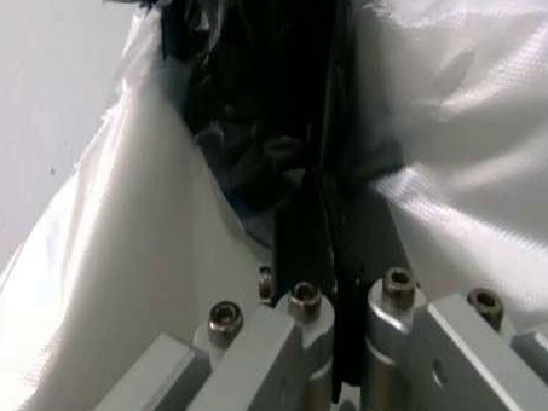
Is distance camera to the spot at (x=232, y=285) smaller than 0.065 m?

no

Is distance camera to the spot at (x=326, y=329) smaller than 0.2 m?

yes

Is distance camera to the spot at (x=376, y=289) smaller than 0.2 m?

yes

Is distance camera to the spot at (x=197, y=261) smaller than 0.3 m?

yes

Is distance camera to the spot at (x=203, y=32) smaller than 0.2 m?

yes

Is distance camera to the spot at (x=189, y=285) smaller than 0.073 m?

no

